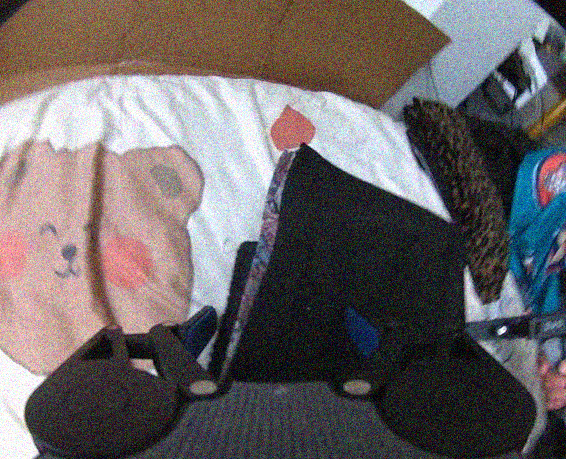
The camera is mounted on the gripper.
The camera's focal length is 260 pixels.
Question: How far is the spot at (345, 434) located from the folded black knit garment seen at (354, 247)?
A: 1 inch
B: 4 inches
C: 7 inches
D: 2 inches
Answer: C: 7 inches

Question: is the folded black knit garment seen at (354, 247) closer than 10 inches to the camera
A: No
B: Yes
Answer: B: Yes

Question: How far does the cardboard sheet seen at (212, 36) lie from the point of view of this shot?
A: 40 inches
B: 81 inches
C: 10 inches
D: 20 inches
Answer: C: 10 inches

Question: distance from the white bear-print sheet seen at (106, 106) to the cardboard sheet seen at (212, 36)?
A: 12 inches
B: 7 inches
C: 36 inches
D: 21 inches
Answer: B: 7 inches

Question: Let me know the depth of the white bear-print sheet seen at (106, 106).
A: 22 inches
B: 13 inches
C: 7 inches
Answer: C: 7 inches

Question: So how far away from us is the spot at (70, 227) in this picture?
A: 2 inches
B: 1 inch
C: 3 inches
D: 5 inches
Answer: D: 5 inches

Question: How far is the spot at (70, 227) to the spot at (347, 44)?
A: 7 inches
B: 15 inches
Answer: B: 15 inches

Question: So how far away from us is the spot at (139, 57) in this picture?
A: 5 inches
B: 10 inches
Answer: B: 10 inches

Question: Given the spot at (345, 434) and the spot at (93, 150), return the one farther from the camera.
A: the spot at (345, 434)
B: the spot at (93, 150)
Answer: B: the spot at (93, 150)

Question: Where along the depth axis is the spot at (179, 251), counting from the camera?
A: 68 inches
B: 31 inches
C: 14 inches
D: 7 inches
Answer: D: 7 inches

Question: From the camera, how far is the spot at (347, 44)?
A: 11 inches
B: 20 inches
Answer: A: 11 inches

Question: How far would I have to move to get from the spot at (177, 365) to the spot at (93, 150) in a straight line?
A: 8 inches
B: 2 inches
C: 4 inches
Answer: A: 8 inches

